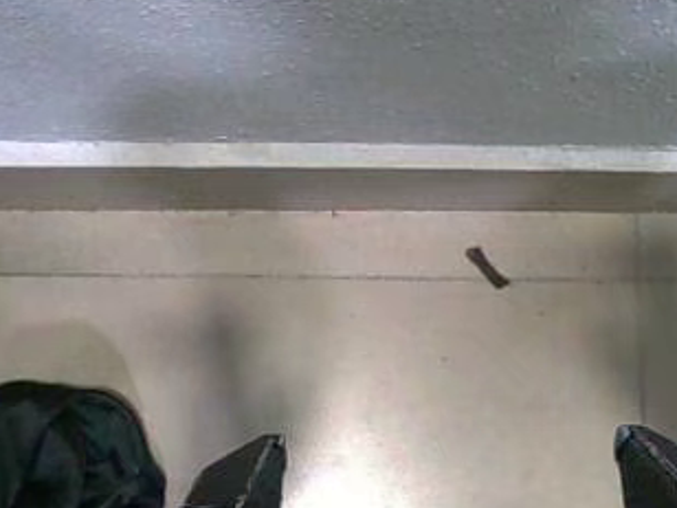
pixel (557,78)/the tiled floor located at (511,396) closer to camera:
Pixel (557,78)
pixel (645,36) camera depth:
46 cm
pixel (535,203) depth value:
70 cm
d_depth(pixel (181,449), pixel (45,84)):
16 cm
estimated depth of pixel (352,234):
71 cm
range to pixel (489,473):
68 cm
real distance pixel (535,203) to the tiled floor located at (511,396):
15 cm
